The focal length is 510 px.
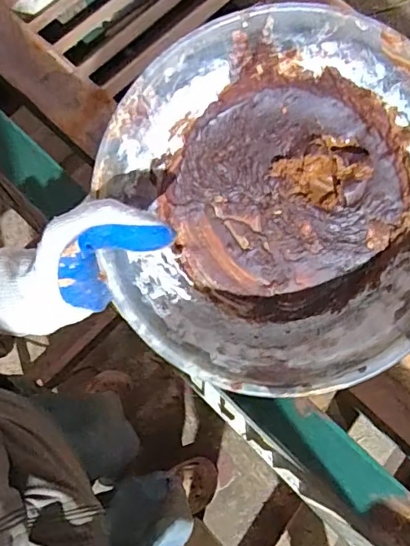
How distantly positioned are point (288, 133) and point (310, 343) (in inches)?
5.51

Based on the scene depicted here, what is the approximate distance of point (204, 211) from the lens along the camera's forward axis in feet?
1.171

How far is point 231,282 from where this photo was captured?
1.186ft

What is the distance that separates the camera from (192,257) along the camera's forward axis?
0.363 metres

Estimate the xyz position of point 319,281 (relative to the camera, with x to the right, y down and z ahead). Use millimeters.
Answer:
(81, 6, 353)

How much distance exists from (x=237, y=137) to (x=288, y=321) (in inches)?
5.15

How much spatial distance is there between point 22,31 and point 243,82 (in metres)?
0.368

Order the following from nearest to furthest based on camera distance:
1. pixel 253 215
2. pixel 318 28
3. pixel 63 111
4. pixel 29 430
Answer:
pixel 318 28
pixel 253 215
pixel 29 430
pixel 63 111

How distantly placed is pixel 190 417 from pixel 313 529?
0.398m

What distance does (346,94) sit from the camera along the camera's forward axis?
0.320 metres

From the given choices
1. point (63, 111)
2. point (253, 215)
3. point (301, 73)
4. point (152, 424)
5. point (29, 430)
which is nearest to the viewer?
point (301, 73)

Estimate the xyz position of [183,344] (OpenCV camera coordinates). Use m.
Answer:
(-0.013, 0.044, 0.310)

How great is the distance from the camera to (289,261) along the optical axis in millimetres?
356

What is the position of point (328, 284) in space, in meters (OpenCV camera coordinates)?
(0.087, 0.008, 0.355)

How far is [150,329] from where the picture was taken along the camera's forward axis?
11.85 inches

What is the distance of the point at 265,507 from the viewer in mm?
1237

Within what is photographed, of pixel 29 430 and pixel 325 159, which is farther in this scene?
pixel 29 430

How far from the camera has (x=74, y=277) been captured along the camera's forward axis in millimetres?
296

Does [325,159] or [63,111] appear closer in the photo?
[325,159]

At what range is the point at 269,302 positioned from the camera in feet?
1.179

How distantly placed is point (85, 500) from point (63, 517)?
2.6 cm

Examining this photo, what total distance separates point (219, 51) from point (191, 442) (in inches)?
45.25

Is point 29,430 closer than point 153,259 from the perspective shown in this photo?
No
